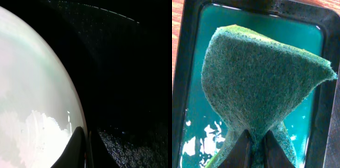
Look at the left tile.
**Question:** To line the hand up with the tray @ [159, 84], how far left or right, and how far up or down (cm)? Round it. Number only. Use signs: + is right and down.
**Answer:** [+5, -3]

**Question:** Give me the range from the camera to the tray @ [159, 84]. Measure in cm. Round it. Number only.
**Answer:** 9

